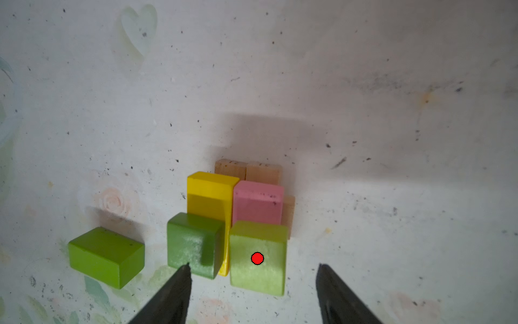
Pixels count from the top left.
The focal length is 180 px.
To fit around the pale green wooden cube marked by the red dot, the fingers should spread 0.029 meters.
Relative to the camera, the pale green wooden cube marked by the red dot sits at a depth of 0.092 meters.
